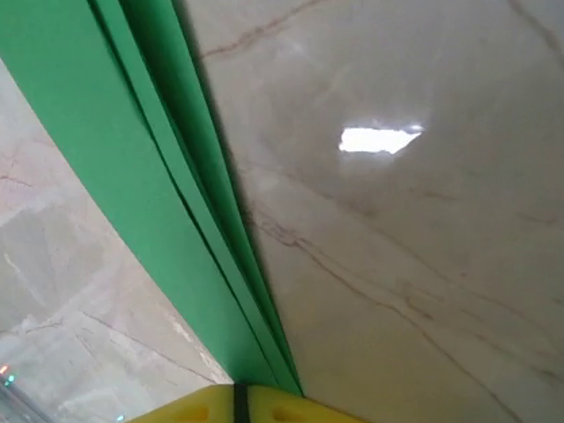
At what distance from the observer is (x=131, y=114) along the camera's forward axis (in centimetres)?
6.8

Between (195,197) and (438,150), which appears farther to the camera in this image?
(195,197)

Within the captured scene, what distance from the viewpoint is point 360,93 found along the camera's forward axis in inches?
1.96

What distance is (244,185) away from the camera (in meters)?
0.067

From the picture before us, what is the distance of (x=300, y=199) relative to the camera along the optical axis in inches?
2.43

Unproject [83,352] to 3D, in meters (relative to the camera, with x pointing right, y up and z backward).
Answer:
(-0.058, -0.041, -0.151)

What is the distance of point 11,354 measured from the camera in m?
0.229

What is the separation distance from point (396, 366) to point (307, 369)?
1.7 cm

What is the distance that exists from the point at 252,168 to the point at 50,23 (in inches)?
1.38

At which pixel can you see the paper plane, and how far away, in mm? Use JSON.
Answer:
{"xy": [114, 130], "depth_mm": 74}

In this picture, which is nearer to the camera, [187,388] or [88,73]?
[88,73]

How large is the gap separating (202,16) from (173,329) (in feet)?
0.212

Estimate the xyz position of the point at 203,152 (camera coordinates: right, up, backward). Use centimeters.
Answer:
(-1.0, 0.8, -6.7)

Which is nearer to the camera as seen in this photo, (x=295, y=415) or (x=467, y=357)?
(x=467, y=357)

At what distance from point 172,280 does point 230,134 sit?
33 millimetres

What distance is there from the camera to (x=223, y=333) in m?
0.086

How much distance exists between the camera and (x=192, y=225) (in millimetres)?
74

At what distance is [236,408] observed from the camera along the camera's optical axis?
81mm
